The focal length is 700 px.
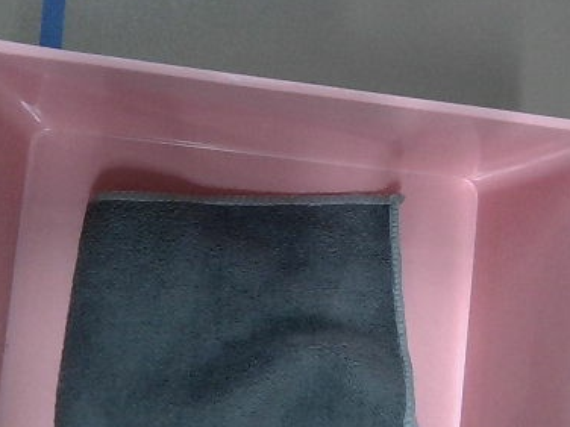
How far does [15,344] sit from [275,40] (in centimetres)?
19.1

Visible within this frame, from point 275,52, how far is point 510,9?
0.13 meters

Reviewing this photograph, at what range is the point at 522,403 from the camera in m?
0.31

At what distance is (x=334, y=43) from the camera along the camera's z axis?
35.4 centimetres

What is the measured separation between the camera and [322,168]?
34.9 cm

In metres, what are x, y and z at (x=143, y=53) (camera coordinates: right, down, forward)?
(-0.068, -0.077, 0.339)

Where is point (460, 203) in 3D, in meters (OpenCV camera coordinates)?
(0.089, -0.005, 0.358)

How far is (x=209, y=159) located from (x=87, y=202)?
61mm

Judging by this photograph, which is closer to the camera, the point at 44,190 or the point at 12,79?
the point at 12,79

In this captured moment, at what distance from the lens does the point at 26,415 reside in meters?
0.32

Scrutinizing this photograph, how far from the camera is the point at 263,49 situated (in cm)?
34.8

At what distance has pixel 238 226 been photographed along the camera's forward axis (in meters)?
0.34

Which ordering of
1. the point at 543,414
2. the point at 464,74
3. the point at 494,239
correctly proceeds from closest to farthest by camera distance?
the point at 543,414 → the point at 494,239 → the point at 464,74

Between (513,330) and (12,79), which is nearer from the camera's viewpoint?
(12,79)

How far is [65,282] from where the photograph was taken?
328 mm

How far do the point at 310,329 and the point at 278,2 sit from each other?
16.3cm

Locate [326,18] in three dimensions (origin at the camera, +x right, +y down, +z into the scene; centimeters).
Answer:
(2.1, -9.8, 35.4)

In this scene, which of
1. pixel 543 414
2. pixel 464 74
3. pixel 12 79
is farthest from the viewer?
pixel 464 74

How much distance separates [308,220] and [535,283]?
0.11 m

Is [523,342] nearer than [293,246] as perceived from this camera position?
Yes

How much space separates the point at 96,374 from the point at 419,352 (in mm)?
157

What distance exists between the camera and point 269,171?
34.5 centimetres

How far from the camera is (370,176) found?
0.35 m
